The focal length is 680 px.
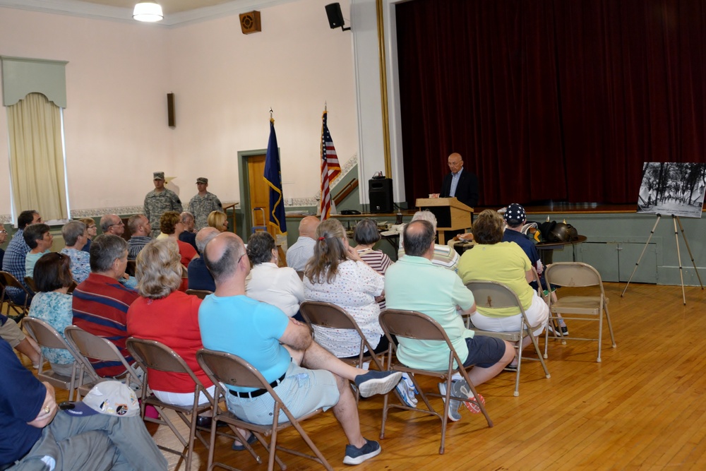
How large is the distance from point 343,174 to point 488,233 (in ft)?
22.2

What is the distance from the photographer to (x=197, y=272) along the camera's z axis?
4.84 metres

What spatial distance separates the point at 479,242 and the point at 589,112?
5465 millimetres

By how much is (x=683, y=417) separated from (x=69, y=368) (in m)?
3.50

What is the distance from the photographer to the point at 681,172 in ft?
22.4

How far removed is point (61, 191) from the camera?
37.2 feet

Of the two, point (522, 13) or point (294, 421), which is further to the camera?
point (522, 13)

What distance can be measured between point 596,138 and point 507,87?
146 centimetres

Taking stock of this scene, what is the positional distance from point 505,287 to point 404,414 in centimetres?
99

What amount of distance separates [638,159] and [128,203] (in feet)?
28.1

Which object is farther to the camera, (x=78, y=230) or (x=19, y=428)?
(x=78, y=230)

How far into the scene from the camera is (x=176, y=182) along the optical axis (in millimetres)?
13203

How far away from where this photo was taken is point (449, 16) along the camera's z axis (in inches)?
395

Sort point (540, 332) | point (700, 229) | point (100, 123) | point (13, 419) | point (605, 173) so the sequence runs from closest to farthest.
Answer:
point (13, 419) → point (540, 332) → point (700, 229) → point (605, 173) → point (100, 123)

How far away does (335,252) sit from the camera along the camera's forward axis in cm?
397

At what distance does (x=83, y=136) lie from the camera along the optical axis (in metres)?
11.7

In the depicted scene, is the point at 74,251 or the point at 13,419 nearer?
the point at 13,419

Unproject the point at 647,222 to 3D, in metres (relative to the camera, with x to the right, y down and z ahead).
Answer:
(3.33, -0.15, 7.66)

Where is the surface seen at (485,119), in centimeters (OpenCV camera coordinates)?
(194, -170, 995)

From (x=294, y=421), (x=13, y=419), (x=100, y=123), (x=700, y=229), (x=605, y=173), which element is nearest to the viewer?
(x=13, y=419)

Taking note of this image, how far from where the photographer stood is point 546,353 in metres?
5.07

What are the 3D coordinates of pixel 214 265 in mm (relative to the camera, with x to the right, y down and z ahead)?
(-590, 129, 2883)

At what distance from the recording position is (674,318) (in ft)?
19.8
